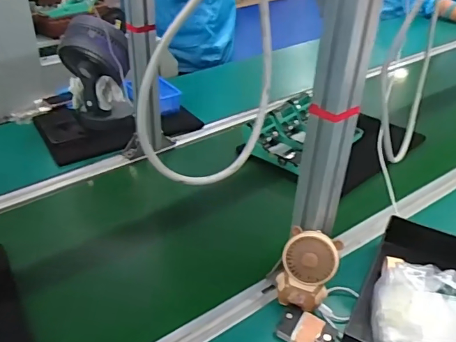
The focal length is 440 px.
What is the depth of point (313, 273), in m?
0.561
